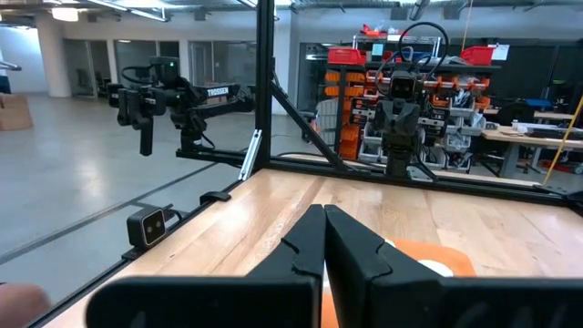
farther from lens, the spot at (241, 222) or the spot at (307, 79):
the spot at (307, 79)
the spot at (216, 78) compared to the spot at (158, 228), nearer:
the spot at (158, 228)
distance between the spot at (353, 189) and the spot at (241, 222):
0.295 m
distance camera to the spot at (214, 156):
0.868 m
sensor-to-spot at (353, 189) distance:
0.695 m
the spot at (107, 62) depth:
4.882 m
